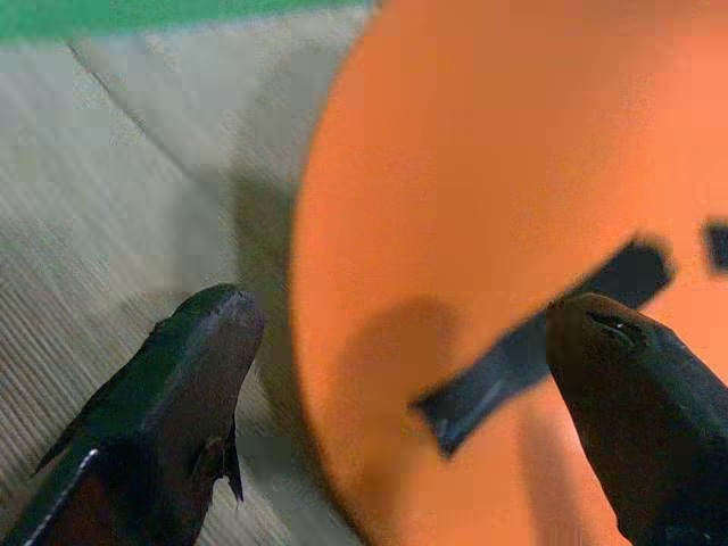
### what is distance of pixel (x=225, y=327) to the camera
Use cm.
8.3 cm

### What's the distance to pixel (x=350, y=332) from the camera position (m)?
0.114 m

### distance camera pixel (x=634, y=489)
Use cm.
7.2 cm

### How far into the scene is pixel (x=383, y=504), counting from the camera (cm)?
10.3 cm

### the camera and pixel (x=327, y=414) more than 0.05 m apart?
yes

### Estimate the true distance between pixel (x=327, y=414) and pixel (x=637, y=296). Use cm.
10.4 cm

